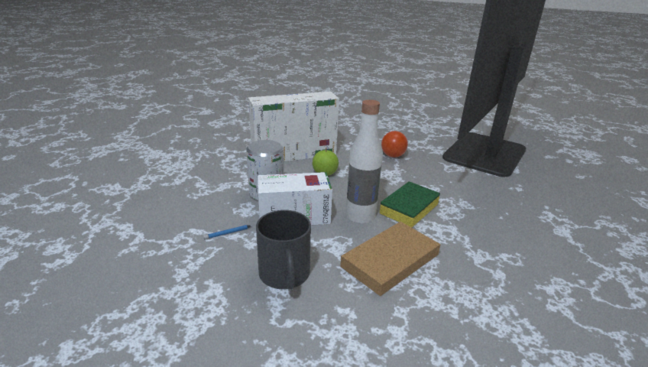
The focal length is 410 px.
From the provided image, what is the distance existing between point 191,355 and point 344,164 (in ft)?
1.944

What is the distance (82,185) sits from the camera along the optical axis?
34.68 inches

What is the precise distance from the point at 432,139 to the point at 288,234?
643 mm

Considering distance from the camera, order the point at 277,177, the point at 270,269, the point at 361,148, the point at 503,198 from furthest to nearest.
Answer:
the point at 503,198 → the point at 277,177 → the point at 361,148 → the point at 270,269

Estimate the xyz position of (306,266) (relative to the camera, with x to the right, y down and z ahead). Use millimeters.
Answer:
(-27, 129, 638)

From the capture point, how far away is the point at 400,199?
32.30 inches

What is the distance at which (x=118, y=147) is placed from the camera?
105.1 cm

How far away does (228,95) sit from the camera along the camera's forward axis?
1442 millimetres

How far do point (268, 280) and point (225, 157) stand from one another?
474 mm

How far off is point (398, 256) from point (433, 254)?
0.236 feet

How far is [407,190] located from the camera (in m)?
0.851

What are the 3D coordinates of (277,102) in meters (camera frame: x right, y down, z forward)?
(-0.107, -0.183, 0.934)

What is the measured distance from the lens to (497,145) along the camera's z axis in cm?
103.5

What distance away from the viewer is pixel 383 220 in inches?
31.62

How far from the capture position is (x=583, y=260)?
0.717 m

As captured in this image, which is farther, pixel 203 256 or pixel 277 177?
pixel 277 177

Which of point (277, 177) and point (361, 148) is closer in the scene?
point (361, 148)

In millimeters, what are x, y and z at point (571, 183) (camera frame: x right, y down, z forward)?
(580, 1, 961)

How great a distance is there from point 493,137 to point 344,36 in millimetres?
1718

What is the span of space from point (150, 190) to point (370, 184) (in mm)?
469

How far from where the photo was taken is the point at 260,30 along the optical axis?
2.593 meters

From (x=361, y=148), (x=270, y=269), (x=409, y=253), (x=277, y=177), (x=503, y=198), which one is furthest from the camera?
(x=503, y=198)

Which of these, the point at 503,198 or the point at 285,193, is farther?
the point at 503,198
